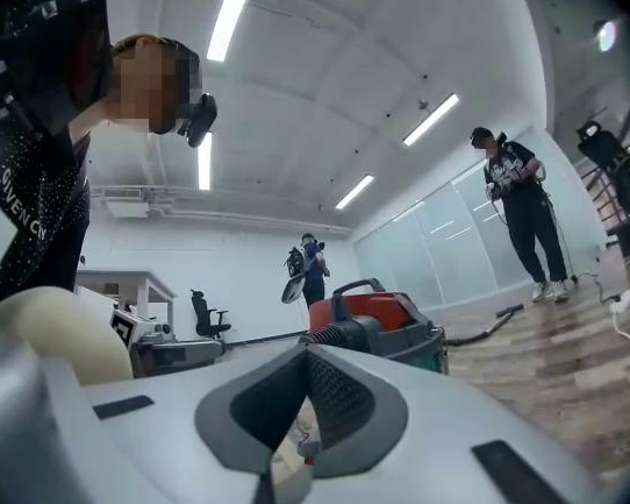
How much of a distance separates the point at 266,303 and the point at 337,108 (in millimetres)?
4441

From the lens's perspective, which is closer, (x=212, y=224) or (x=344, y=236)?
(x=212, y=224)

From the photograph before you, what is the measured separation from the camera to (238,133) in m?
3.011

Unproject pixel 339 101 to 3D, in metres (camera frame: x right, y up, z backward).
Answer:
(0.501, 2.877, -2.815)

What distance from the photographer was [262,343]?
3479mm

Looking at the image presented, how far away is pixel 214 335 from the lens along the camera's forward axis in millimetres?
3010

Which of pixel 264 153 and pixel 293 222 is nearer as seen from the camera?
pixel 264 153

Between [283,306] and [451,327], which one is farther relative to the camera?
[283,306]

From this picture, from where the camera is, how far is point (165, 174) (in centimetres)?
303.9

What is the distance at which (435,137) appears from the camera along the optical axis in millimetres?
3335

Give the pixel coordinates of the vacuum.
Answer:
(380, 318)

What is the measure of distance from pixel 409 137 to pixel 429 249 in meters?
2.402

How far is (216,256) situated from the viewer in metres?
3.800

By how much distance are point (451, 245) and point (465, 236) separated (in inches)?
13.51

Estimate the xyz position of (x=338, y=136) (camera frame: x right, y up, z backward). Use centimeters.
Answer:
(54.9, 258.8, -358.5)

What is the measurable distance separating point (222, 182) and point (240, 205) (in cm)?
76.0

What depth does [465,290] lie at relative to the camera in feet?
9.597

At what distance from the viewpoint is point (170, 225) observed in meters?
3.508
